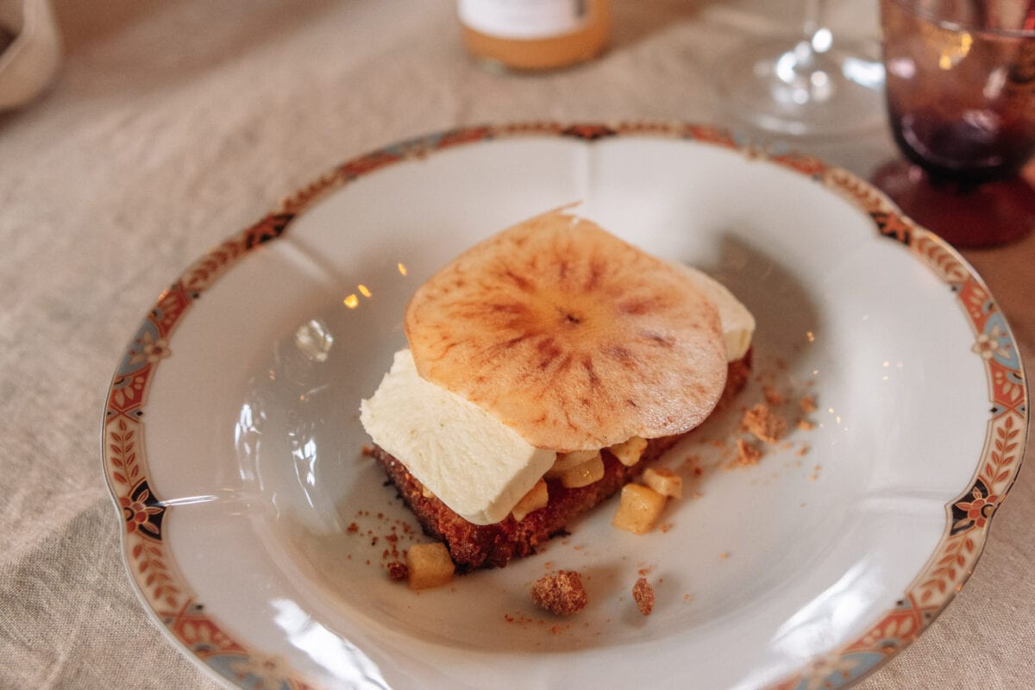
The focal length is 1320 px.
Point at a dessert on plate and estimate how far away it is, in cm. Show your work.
Pixel: (547, 383)
Opposite edges: (394, 482), (708, 278)
Apparent size = √((708 - 394)² + (482 - 278)²) = 374 px
True size ≈ 9.4 cm
Distance from the camera = focal length · true size / apparent size = 1320 · 9.4 / 374 = 33.2 cm
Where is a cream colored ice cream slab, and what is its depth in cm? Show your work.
Pixel: (480, 437)
Opposite edges: (403, 460), (754, 323)
Apparent size = √((754 - 403)² + (460 - 323)²) = 377 px
True size ≈ 9.2 cm
Distance from the camera = focal length · true size / apparent size = 1320 · 9.2 / 377 = 32.2 cm
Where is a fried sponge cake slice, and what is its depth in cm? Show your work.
Pixel: (536, 522)
Opposite edges: (428, 534), (747, 375)
Apparent size = √((747 - 428)² + (534 - 375)²) = 356 px
True size ≈ 8.8 cm
Distance from the camera = focal length · true size / apparent size = 1320 · 8.8 / 356 = 32.6 cm
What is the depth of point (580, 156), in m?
0.395
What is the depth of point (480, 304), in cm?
34.3
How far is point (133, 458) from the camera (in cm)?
30.7
